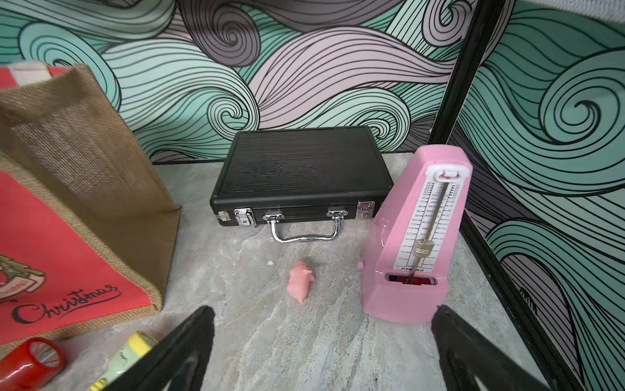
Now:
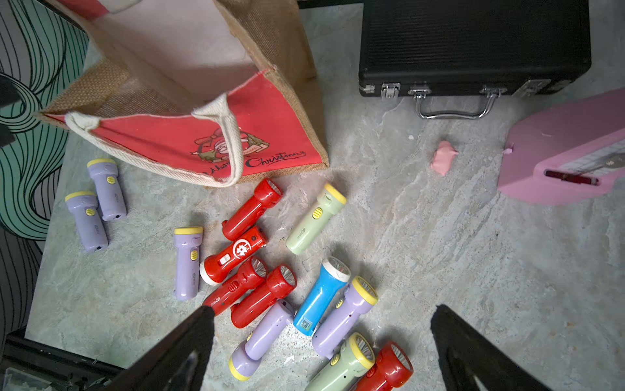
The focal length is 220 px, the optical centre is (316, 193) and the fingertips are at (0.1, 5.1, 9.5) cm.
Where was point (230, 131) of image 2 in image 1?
out of view
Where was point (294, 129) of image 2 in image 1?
[73, 245]
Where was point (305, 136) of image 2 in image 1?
[97, 255]
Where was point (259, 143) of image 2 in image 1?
[27, 273]
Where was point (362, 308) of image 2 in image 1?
out of view
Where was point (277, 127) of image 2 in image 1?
[43, 240]
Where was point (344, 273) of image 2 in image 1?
out of view
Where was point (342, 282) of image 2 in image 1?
out of view
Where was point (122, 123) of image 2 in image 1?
out of view
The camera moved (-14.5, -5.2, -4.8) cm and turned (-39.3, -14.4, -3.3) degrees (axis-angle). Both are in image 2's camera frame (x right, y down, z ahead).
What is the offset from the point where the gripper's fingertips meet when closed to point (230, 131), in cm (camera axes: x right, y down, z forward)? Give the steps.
In image 1: out of view, so can't triangulate
Depth ≈ 20.4 cm
Right of the camera ≈ -8.0 cm
Down from the camera ≈ -5.4 cm
Offset = (right, down, depth) − fingertips = (-8.0, -5.4, 20.4) − (0.1, 5.1, 9.5) = (-8.1, -10.5, 10.9) cm
Between the fingers? no
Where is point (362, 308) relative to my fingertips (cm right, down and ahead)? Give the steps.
In image 1: out of view, so can't triangulate
Depth ≈ 32.5 cm
Right of the camera ≈ 6.7 cm
Down from the camera ≈ 15.8 cm
Offset = (right, down, depth) − fingertips = (6.7, 15.8, 32.5) − (0.1, 5.1, 9.5) = (6.6, 10.7, 23.0) cm
Between the fingers? no
